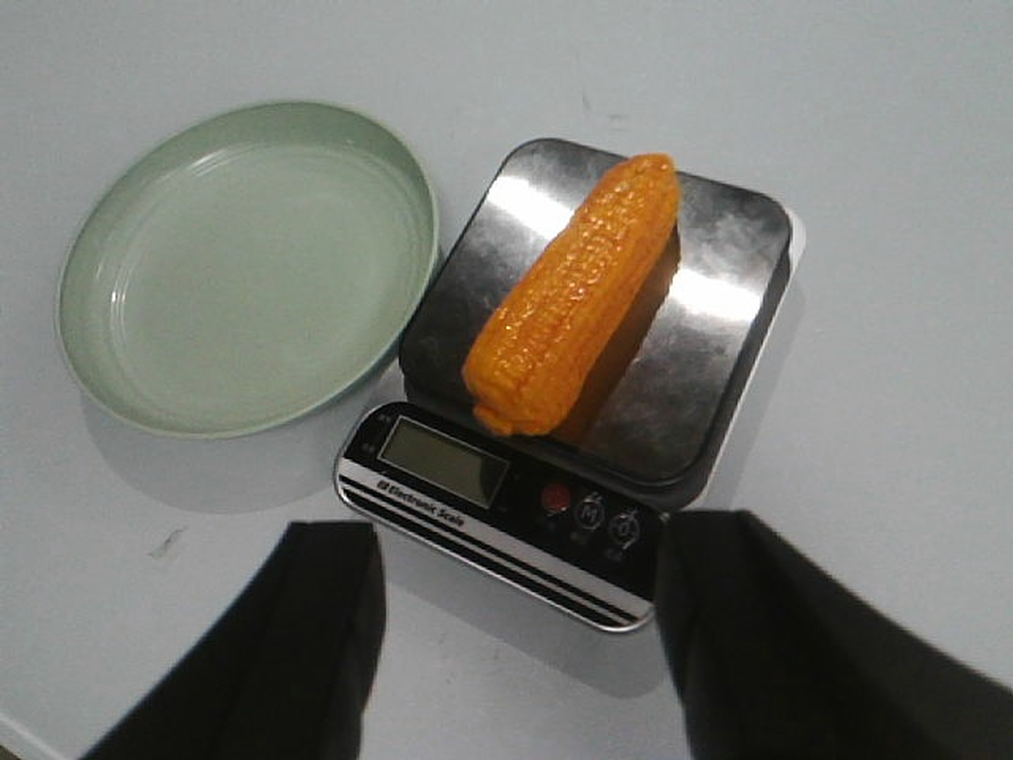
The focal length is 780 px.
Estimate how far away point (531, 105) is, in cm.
43.6
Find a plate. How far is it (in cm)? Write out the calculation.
Pixel: (250, 268)
Endpoints: (66, 362), (427, 181)
Size in the image = √((427 - 66)² + (362 - 181)²) = 404 px
True size ≈ 19.3 cm
Depth = focal length × true size / size in the image = 780 × 19.3 / 404 = 37.3 cm
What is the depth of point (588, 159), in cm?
36.4
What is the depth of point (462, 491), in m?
0.319
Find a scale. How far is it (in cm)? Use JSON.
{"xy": [557, 513], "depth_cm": 30.8}
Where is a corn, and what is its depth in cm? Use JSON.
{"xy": [535, 349], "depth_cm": 28.1}
